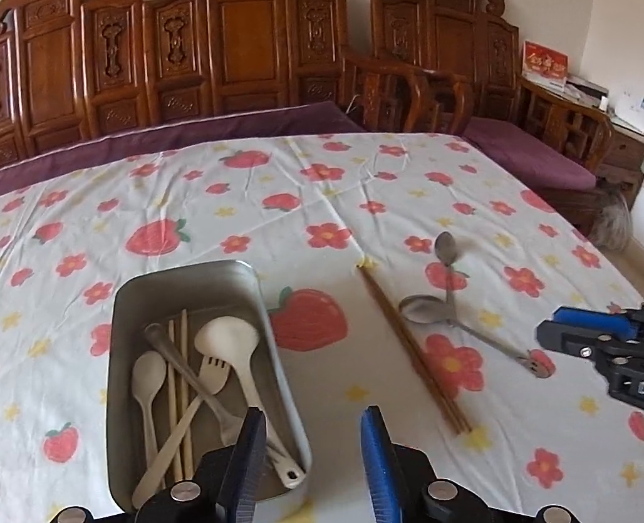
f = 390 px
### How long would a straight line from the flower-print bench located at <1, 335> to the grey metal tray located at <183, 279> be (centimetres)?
23.3cm.

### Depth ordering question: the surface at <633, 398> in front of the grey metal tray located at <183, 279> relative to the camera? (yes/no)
Yes.

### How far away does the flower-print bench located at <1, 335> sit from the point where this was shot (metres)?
0.307m.

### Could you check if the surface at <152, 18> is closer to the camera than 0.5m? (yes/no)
No.

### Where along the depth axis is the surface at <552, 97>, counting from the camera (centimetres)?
125.3cm.

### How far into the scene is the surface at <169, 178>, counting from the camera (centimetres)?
57.8cm.

